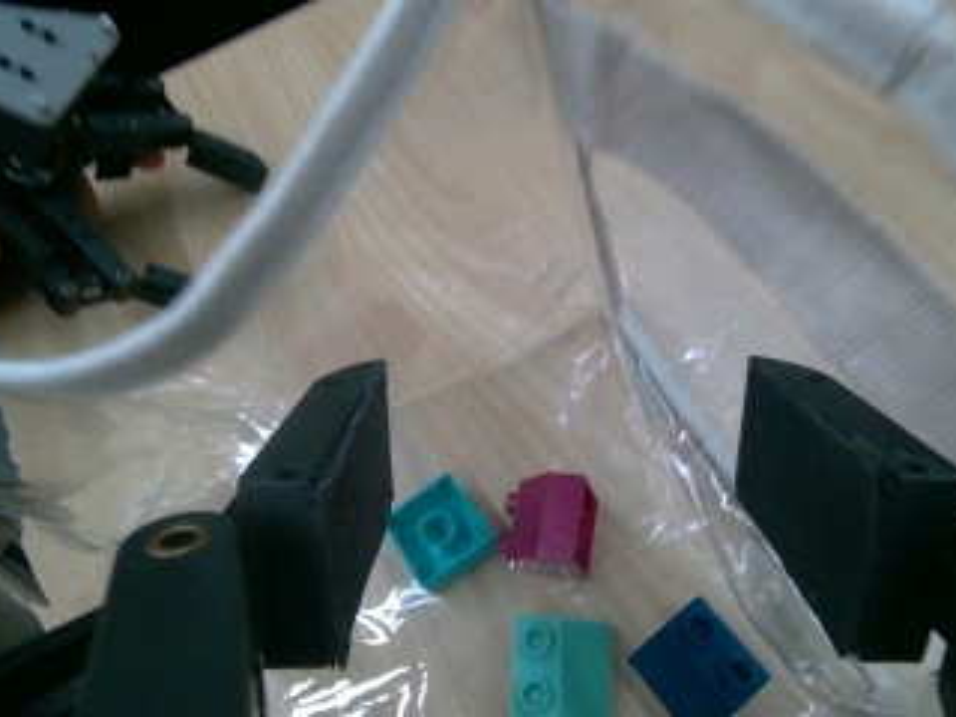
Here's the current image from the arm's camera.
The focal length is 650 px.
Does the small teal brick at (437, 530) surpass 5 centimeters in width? Nope
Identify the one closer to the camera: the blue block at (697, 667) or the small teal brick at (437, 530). blue block
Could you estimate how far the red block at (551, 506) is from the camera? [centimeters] 23.0
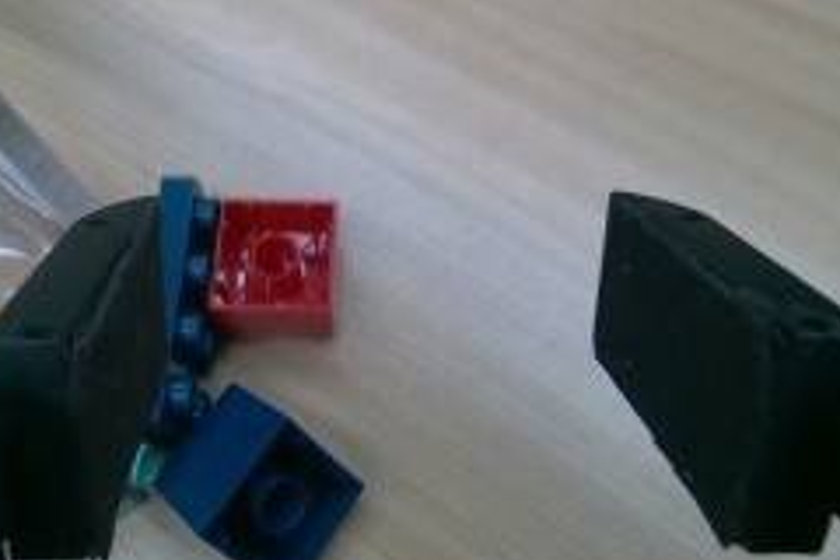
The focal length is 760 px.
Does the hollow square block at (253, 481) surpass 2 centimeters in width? Yep
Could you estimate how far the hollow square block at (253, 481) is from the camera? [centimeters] 17.3
